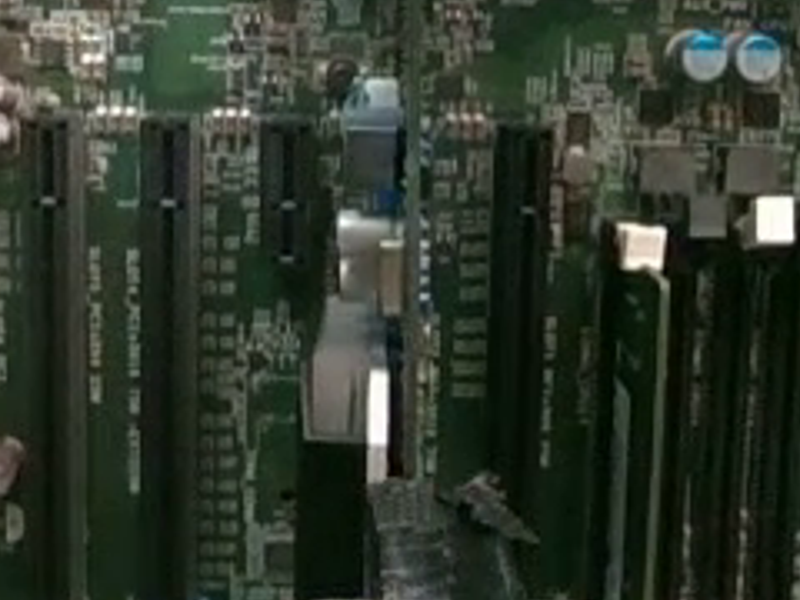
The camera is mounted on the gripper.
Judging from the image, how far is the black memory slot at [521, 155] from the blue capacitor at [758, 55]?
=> 1.7 inches
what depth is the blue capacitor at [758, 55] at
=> 8.8 inches
